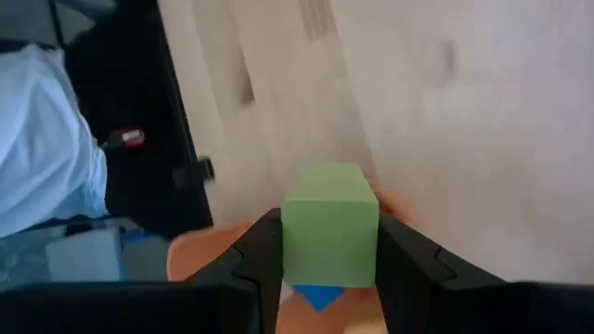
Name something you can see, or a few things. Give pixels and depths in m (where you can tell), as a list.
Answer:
- green block (330, 225): 0.090 m
- blue block (319, 297)

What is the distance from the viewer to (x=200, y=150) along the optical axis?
32.9 centimetres

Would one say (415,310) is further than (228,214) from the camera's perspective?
No

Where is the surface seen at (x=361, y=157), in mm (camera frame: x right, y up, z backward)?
(52, 10, -250)

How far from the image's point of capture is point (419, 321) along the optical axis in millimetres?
67

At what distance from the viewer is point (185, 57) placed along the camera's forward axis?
324mm

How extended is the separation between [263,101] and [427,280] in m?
0.248

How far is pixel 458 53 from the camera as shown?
0.211 meters

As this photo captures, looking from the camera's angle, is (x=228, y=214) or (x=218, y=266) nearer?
(x=218, y=266)

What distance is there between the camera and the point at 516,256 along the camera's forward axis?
0.209 m

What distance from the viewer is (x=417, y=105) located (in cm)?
22.7

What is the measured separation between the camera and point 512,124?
7.94 inches

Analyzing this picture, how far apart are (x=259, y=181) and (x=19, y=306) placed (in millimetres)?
261

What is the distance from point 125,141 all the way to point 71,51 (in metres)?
0.174

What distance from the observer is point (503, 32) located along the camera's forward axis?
19.8 centimetres

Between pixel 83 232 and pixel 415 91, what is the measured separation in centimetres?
58.0

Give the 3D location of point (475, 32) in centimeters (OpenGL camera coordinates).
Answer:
(12.2, 9.4, -20.5)

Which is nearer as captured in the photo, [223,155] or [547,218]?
[547,218]
